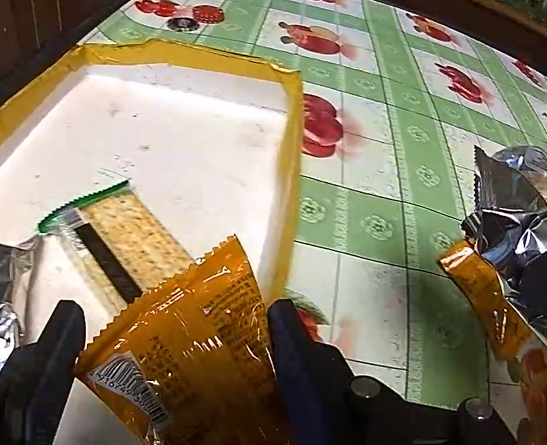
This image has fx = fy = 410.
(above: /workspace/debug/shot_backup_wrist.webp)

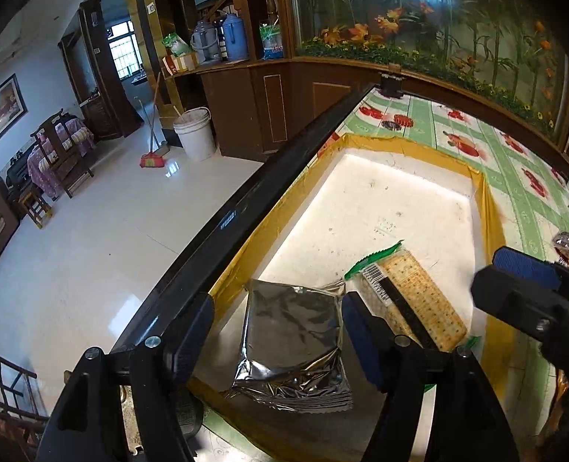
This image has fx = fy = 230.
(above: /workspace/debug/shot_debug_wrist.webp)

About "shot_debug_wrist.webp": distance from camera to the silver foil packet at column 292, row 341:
117 millimetres
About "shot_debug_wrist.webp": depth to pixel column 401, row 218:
203 millimetres
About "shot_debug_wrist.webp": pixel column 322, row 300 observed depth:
136 millimetres
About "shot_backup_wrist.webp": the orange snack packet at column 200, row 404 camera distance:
106 millimetres
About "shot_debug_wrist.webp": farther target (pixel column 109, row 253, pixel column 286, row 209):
Pixel column 109, row 253
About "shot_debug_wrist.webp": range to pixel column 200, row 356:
133 millimetres
